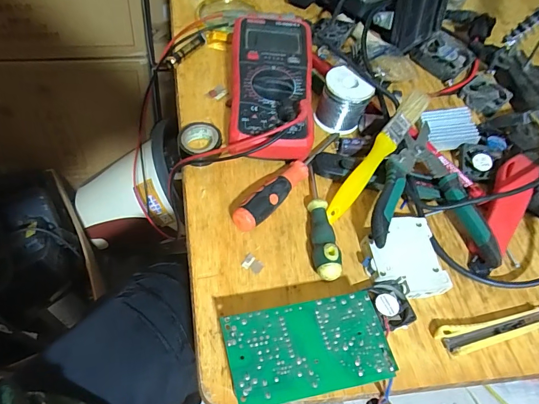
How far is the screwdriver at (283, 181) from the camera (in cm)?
38.6
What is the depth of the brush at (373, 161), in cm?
39.3
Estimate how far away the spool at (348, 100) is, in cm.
43.5
